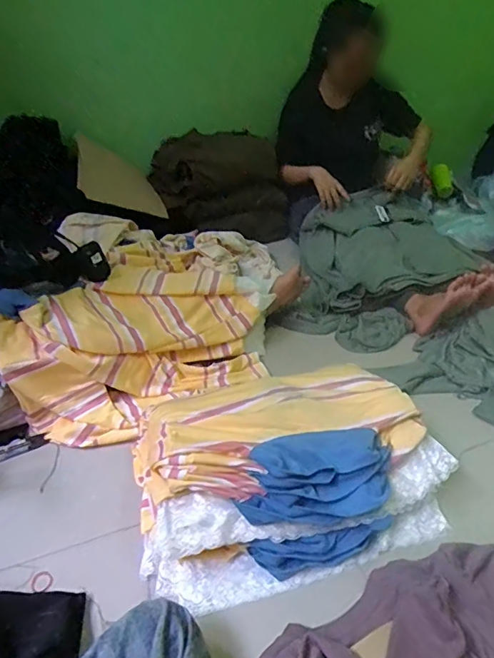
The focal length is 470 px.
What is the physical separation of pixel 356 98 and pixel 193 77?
722 mm

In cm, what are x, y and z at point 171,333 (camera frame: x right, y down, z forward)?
(-15.8, 1.0, 99.6)

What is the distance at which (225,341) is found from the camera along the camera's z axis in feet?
3.450

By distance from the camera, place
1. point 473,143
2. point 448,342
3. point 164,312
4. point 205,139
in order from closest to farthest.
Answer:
point 164,312 < point 448,342 < point 205,139 < point 473,143

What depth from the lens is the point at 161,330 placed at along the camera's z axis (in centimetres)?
98.7

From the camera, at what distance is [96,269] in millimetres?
998

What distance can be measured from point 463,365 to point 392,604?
1.946ft

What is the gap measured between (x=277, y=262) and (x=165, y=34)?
712 millimetres

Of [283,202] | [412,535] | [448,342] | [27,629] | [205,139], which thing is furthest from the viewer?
[283,202]

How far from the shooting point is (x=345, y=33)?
1522 mm

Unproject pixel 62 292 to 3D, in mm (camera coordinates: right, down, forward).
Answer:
(-383, -76, 985)

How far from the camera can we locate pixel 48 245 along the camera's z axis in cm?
111.5

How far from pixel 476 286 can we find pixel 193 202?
2.808 feet

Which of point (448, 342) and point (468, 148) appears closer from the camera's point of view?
point (448, 342)

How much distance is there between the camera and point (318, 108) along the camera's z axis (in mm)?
1766

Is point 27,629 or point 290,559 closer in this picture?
point 27,629

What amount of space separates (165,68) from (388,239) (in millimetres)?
770

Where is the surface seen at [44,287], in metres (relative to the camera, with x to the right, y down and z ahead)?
(-0.405, -0.083, 0.949)

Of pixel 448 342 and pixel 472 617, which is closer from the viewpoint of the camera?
pixel 472 617

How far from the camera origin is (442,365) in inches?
41.91

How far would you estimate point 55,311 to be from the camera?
2.918 feet

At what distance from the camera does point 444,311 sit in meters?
1.127

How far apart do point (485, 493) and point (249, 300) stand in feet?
1.983
